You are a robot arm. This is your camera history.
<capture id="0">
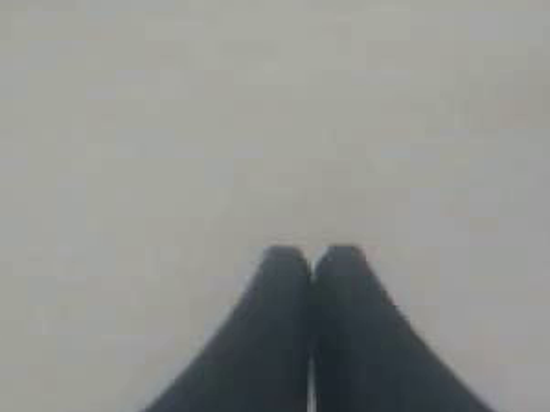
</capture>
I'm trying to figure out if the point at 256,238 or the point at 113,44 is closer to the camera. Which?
the point at 256,238
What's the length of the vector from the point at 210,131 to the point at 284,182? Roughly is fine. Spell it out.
fifty-five millimetres
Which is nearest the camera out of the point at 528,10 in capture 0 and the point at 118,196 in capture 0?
the point at 118,196 in capture 0
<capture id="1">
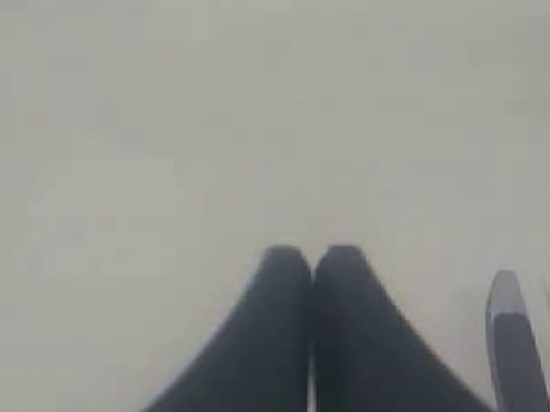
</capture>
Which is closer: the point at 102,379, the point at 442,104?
the point at 102,379
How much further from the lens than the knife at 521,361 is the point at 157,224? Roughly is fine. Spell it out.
seventy-three millimetres
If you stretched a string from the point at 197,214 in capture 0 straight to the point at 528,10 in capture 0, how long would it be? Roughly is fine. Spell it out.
two hundred sixty-four millimetres
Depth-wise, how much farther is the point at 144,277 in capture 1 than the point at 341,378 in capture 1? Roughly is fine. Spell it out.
two hundred eighty-six millimetres
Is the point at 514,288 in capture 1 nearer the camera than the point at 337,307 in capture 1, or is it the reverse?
the point at 337,307 in capture 1
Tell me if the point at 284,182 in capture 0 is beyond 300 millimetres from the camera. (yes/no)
yes
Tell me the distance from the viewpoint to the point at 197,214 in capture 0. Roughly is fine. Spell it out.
four hundred eight millimetres
